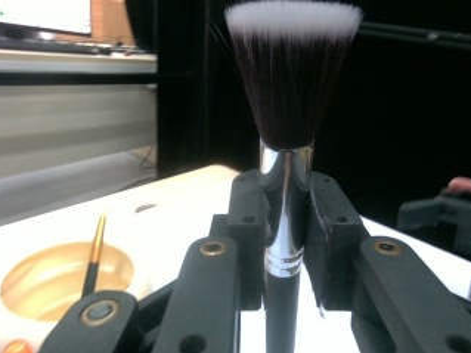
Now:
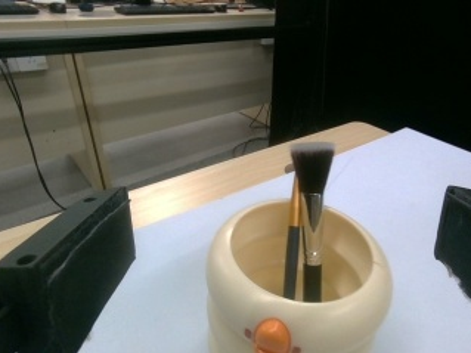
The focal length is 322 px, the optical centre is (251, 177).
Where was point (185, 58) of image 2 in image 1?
[62, 97]
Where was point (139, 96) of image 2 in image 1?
[4, 135]
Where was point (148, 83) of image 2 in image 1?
[16, 121]
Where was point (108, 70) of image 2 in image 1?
out of view
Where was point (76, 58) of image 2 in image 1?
out of view
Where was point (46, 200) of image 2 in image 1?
out of view
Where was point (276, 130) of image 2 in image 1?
[163, 171]
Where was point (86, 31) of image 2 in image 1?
out of view
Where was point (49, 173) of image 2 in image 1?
out of view
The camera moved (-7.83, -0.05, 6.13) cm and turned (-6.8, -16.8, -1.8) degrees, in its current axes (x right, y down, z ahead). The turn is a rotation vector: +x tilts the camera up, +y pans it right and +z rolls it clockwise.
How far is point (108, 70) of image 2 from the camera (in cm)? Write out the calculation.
Match in image 1: out of view, so can't triangulate
Depth ~ 126.2 cm
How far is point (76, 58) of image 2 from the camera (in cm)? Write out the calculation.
Match in image 1: out of view, so can't triangulate
Depth ~ 116.7 cm
